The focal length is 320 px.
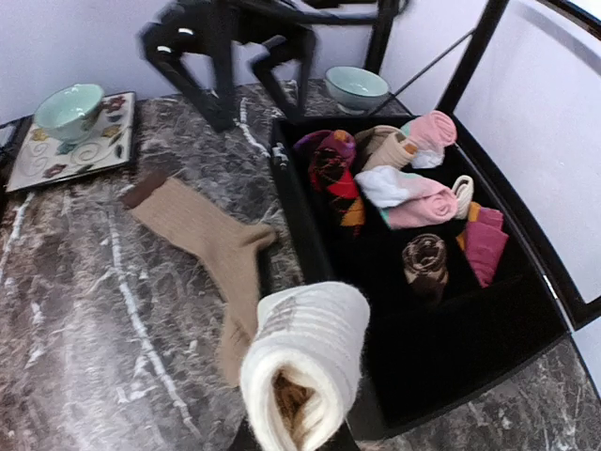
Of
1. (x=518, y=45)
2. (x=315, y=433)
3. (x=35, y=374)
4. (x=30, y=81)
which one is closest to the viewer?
(x=315, y=433)

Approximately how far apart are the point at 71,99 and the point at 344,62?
56.5cm

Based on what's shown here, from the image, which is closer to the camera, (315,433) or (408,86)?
(315,433)

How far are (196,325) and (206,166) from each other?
8.69 inches

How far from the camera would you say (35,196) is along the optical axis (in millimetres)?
359

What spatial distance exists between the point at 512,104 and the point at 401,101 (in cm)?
32.9

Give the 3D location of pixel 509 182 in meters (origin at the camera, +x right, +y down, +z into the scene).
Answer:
(0.267, -0.053, 0.330)

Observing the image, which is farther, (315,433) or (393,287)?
(393,287)

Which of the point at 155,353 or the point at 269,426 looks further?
the point at 155,353

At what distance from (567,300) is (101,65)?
0.779 meters

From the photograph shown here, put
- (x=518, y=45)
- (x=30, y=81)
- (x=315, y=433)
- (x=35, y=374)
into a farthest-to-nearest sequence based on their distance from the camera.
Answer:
1. (x=30, y=81)
2. (x=518, y=45)
3. (x=35, y=374)
4. (x=315, y=433)

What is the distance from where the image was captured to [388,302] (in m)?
0.285

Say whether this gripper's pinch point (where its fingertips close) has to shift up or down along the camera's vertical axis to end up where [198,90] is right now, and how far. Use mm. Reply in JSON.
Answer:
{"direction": "up", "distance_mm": 134}

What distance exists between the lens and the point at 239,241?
1.117ft

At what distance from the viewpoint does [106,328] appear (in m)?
0.274

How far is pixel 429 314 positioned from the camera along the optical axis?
10.52 inches

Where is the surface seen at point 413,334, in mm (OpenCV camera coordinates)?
(108, 95, 260)

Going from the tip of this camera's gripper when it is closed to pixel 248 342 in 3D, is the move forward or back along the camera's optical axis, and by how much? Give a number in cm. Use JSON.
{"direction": "forward", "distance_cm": 17.5}

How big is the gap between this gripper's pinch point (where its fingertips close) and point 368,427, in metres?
0.153

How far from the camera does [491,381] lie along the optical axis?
205mm

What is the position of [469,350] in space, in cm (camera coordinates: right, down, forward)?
(16.8, 11.8, 25.7)

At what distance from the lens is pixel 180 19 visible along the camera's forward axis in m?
0.153

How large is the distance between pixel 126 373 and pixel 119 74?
20.42 inches

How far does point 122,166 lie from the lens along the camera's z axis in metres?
0.409

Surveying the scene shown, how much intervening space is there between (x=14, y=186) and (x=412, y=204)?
52.8cm

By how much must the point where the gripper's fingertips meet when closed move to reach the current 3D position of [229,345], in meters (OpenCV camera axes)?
(-0.055, 0.054, 0.175)

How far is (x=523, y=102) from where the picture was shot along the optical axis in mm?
297
